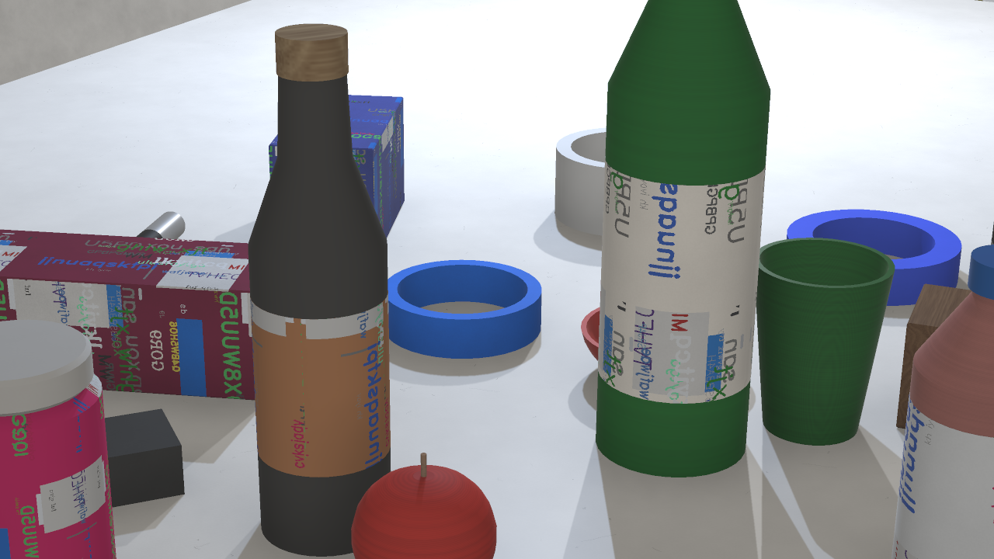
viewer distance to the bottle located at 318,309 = 0.725 metres.
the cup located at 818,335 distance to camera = 0.844 metres.
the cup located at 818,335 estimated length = 0.108 metres.
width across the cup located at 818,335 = 0.058 metres.
